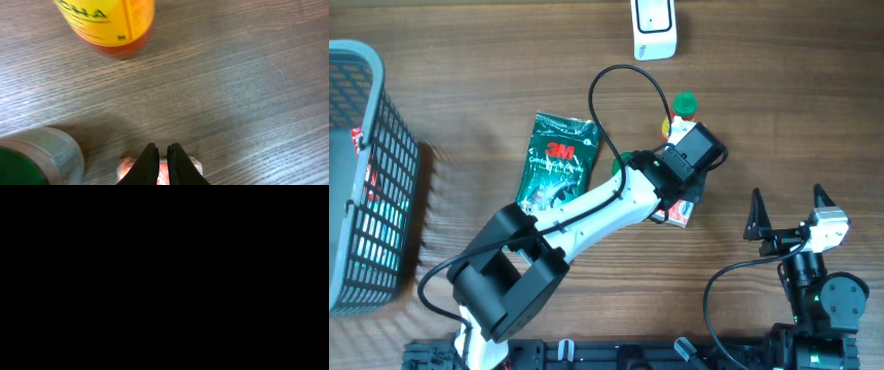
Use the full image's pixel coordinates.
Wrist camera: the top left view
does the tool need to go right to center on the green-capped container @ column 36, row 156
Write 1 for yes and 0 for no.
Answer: 0
